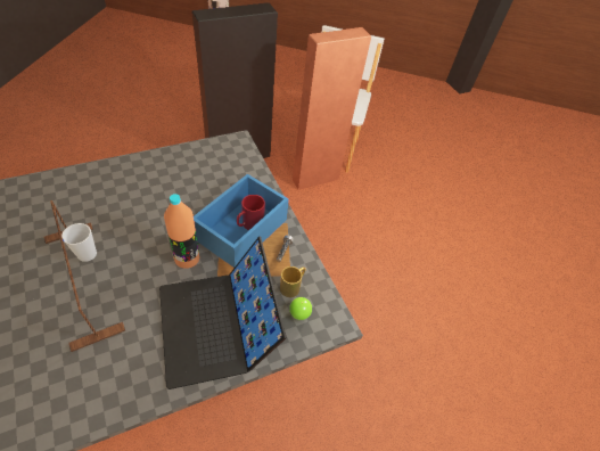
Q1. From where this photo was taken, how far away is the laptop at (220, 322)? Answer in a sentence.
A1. I'd say 1.32 m.

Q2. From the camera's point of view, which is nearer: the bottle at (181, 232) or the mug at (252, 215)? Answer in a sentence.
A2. The closer one is the bottle.

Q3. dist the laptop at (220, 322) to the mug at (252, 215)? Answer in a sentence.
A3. I get 0.41 m.

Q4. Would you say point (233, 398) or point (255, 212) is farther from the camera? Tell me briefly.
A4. Farther: point (233, 398)

